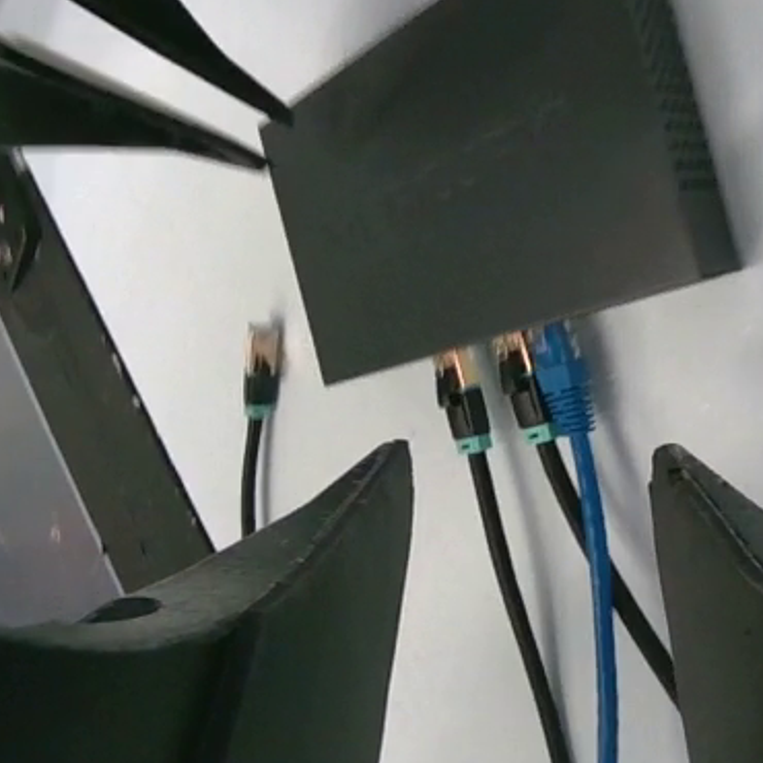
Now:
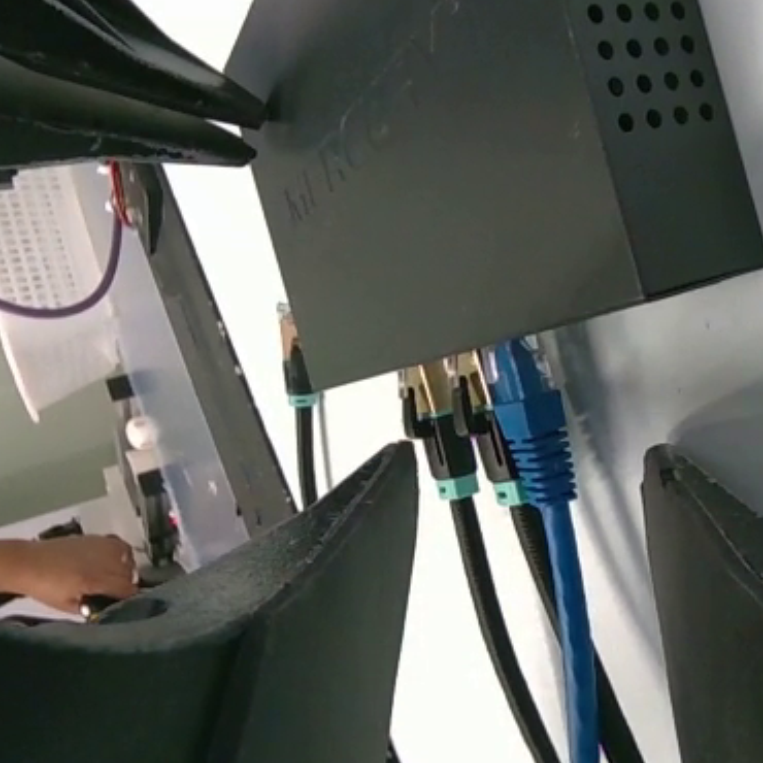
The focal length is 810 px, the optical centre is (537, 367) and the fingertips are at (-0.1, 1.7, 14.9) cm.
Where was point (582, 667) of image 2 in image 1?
[602, 563]
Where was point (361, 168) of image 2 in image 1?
[435, 208]
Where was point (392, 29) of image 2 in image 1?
[491, 107]
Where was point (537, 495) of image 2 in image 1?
[569, 428]
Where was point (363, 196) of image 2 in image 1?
[434, 225]
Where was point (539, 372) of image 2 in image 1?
[570, 346]
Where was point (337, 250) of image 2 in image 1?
[390, 267]
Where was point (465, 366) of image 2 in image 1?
[511, 344]
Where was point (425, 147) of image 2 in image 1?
[514, 189]
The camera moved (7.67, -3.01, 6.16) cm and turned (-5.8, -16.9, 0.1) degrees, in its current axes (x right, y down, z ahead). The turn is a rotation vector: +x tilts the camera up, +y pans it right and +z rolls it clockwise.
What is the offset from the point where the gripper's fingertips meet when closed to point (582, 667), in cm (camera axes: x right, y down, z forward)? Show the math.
In image 1: (602, 563)
Lens distortion: small
With the camera's turn undone = (602, 563) rotated by (5.8, 16.9, -0.1) degrees = (852, 488)
Parallax in x = 852 - 582 = 270 px
Pixels from centre = 852 - 537 = 315 px
Depth = (focal length * move right - pixels from centre * move ahead) / parallax = (810 * 7.67 - 315 * 6.16) / 270 = (6212.7 - 1940.4) / 270 = 4272.3 / 270 = 15.8 cm
Right of the camera = (x - centre x) * depth / focal length = (582 - 537) * 15.8 / 810 = 0.9 cm
Down from the camera = (y - centre y) * depth / focal length = (667 - 367) * 15.8 / 810 = 5.9 cm
Offset = (right, down, depth) - fingertips = (0.9, 5.9, 15.8) - (-0.1, 1.7, 14.9) = (1.0, 4.2, 0.9) cm
Would the fingertips close on that exact spot? no
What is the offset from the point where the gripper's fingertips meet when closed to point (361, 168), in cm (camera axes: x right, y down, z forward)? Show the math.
In image 1: (435, 208)
Lens distortion: small
With the camera's turn undone = (435, 208) rotated by (5.8, 16.9, -0.1) degrees = (676, 119)
Parallax in x = 676 - 361 = 315 px
Pixels from centre = 676 - 537 = 139 px
Depth = (focal length * move right - pixels from centre * move ahead) / parallax = (810 * 7.67 - 139 * 6.16) / 315 = (6212.7 - 856.24) / 315 = 5356.46 / 315 = 17.0 cm
Right of the camera = (x - centre x) * depth / focal length = (361 - 537) * 17.0 / 810 = -3.7 cm
Down from the camera = (y - centre y) * depth / focal length = (168 - 367) * 17.0 / 810 = -4.2 cm
Offset = (right, down, depth) - fingertips = (-3.7, -4.2, 17.0) - (-0.1, 1.7, 14.9) = (-3.6, -5.9, 2.1) cm
Would the fingertips close on that exact spot? no
